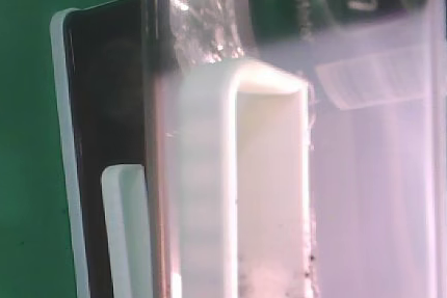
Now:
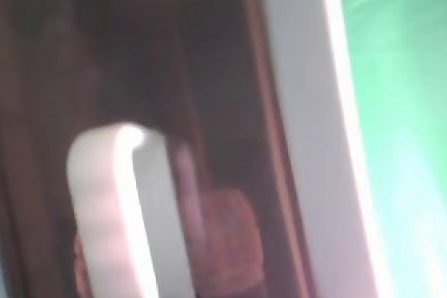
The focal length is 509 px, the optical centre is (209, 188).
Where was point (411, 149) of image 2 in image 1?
out of view
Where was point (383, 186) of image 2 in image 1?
out of view
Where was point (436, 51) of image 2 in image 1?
out of view
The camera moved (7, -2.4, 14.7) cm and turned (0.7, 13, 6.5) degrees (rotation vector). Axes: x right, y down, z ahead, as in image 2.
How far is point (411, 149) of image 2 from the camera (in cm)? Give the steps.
In image 1: out of view, so can't triangulate
Depth by eye ≈ 29.3 cm
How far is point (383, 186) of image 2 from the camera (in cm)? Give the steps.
In image 1: out of view, so can't triangulate
Depth by eye ≈ 29.8 cm
